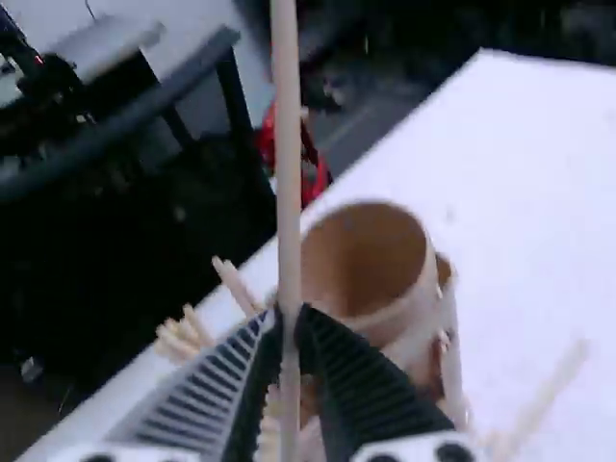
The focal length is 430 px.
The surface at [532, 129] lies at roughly 0.526 m from the camera.
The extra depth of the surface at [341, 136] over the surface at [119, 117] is 1.614 m.
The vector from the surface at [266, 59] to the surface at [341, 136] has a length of 0.740 m.
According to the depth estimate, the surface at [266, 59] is 2.434 m from the camera.
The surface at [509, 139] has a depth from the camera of 0.527 m.
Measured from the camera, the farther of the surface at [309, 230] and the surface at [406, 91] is the surface at [406, 91].
